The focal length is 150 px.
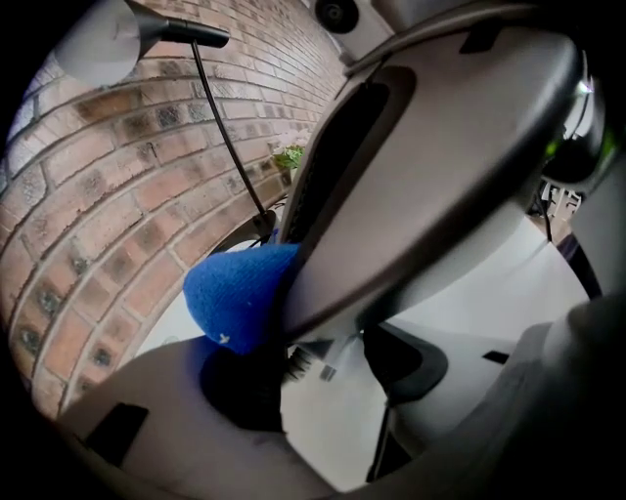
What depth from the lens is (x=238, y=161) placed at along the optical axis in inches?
9.14

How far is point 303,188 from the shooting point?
0.240 feet

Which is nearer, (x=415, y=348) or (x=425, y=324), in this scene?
(x=415, y=348)

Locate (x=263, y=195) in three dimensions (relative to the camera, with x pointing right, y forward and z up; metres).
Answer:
(-0.177, 0.395, 0.139)

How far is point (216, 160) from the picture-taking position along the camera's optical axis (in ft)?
0.827

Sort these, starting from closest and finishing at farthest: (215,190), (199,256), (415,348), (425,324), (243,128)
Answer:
1. (415,348)
2. (425,324)
3. (199,256)
4. (215,190)
5. (243,128)

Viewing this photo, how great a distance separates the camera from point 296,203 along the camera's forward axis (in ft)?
0.243

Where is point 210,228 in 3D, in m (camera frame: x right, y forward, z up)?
(-0.235, 0.258, 0.033)

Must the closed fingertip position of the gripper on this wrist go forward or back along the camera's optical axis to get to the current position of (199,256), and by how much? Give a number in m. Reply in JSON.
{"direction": "forward", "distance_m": 0.125}

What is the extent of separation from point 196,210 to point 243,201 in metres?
0.122

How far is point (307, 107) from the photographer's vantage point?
0.584 meters

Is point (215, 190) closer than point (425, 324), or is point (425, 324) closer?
point (425, 324)

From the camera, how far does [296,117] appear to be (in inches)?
20.16

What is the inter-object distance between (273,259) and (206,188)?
1.048 feet

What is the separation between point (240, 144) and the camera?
0.984 feet

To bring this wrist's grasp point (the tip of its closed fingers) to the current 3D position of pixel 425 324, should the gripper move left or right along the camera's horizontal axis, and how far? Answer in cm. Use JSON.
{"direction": "right", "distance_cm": 7.3}

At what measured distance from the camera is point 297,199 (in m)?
0.074

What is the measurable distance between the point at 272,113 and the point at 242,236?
17.31 inches

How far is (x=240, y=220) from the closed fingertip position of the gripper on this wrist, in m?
0.325

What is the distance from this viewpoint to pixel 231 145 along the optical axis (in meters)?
0.212

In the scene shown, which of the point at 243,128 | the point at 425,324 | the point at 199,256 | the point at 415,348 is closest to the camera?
the point at 415,348

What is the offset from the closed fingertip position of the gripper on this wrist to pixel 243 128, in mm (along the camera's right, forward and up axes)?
(-223, 187, 357)

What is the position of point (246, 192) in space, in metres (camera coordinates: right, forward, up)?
(-0.200, 0.340, 0.131)

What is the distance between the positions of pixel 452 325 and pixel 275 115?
25.78 inches

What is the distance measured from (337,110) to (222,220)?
1.059 ft

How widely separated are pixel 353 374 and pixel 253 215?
15.40 inches
